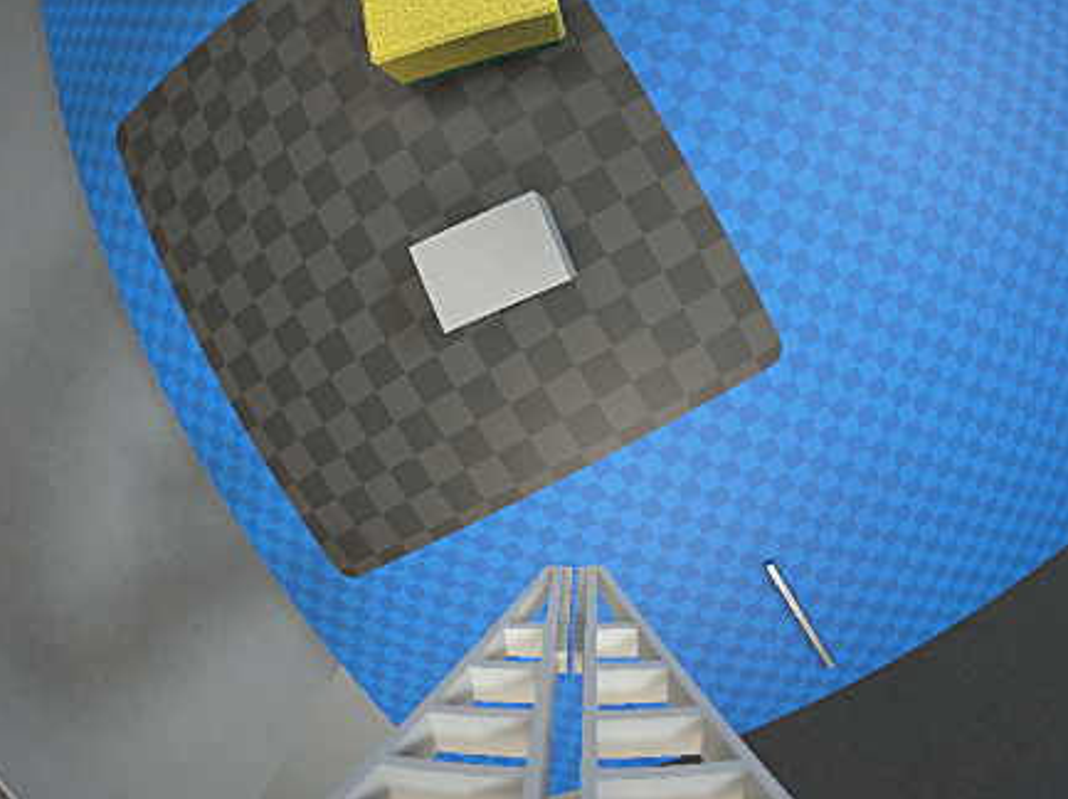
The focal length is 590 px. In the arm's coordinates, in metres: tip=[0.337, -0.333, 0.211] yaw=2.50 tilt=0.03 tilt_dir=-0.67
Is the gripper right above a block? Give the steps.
Block: at (492, 260)
Where the gripper would land: (594, 401)
Gap right in the picture: about -0.035 m
Gap up in the picture: about 0.062 m
Picture right, in the arm's axes = (cos(yaw), sin(yaw)) = (cos(2.50), sin(2.50)) = (-0.801, 0.598)
Picture up, in the arm's axes = (-sin(yaw), cos(yaw)) = (-0.598, -0.801)
Move = gap right * picture right + gap up * picture up = -0.035 * (-0.801, 0.598) + 0.062 * (-0.598, -0.801) = (-0.009, -0.071) m
Goal = tip + move = (0.337, -0.333) + (-0.009, -0.071) = (0.328, -0.404) m
Length of the move = sqrt((-0.009)^2 + (-0.071)^2) = 0.072 m
Lined up (within 0.02 m)? 0.072 >= 0.02, so no
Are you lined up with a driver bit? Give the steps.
Driver bit: at (797, 612)
Where the gripper would land: (594, 401)
Gap right in the picture: about 0.101 m
Gap up in the picture: about -0.112 m
Picture right, in the arm's axes = (cos(yaw), sin(yaw)) = (cos(2.50), sin(2.50)) = (-0.801, 0.598)
Picture up, in the arm's axes = (-sin(yaw), cos(yaw)) = (-0.598, -0.801)
Move = gap right * picture right + gap up * picture up = 0.101 * (-0.801, 0.598) + (-0.112) * (-0.598, -0.801) = (-0.014, 0.150) m
Goal = tip + move = (0.337, -0.333) + (-0.014, 0.150) = (0.323, -0.183) m
Length of the move = sqrt((-0.014)^2 + 0.150^2) = 0.151 m
Lined up (within 0.02 m)? 0.151 >= 0.02, so no
